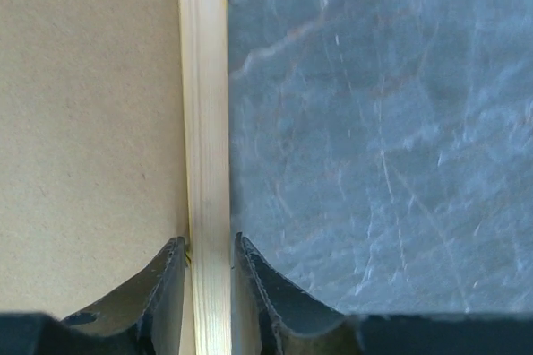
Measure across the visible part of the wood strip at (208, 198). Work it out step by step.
Actual size ≈ 1.6 cm
Edges: (188, 200), (228, 198)
Size in the image = sqrt((228 - 188)^2 + (200 - 198)^2) = 40 px
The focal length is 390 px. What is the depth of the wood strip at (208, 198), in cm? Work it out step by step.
Distance = focal length * actual size / size in the image = 390 * 1.6 / 40 = 15.6 cm
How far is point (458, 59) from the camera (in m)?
0.156
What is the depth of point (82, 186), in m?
0.152
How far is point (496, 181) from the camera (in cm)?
17.8
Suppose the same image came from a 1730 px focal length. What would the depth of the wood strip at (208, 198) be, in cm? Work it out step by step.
Distance = focal length * actual size / size in the image = 1730 * 1.6 / 40 = 69.2 cm
